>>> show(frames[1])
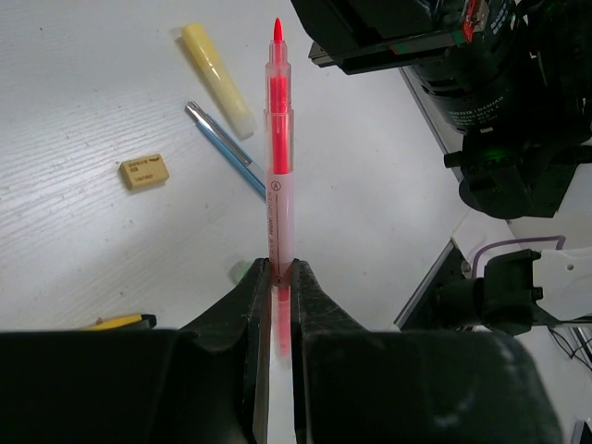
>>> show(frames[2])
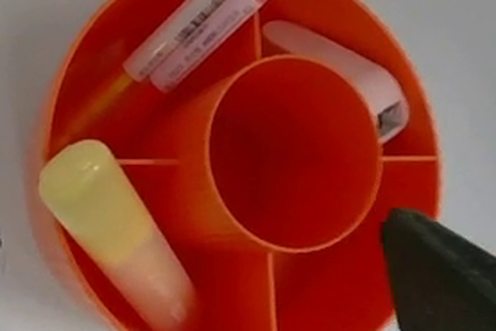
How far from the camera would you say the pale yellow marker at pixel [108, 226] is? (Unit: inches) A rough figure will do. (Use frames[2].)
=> I'd say 8 in.
